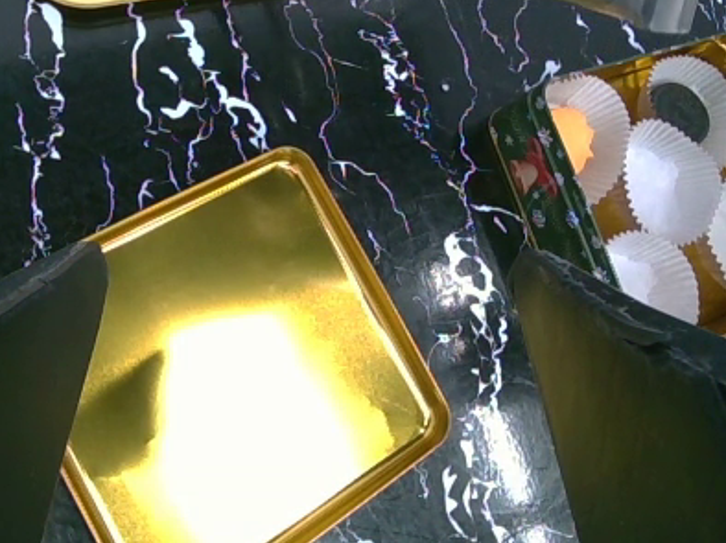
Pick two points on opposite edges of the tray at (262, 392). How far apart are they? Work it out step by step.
Real size ≈ 17.7 cm
Edge pixels: (135, 216), (308, 541)
Size in pixels = √((308 − 135)² + (541 − 216)²) = 368 px
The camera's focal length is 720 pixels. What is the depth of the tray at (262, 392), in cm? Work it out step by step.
Depth = focal length × real size / size in pixels = 720 × 17.7 / 368 = 34.6 cm
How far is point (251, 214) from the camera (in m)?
0.38
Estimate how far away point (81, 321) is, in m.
0.14
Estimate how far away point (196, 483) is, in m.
0.33
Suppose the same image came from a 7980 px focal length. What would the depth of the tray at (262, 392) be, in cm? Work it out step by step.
Depth = focal length × real size / size in pixels = 7980 × 17.7 / 368 = 383.8 cm
